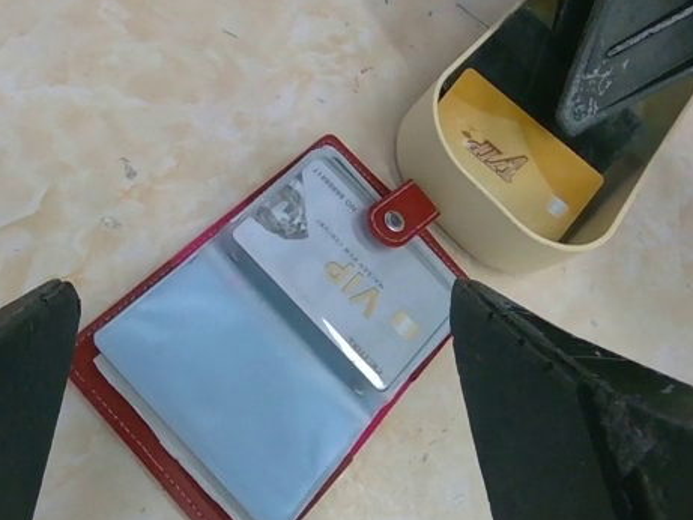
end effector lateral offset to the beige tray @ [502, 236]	right 10.3 centimetres
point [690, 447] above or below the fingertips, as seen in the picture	below
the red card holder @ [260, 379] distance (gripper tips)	10.3 centimetres
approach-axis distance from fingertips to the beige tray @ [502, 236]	9.0 centimetres
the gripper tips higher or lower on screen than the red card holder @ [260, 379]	higher
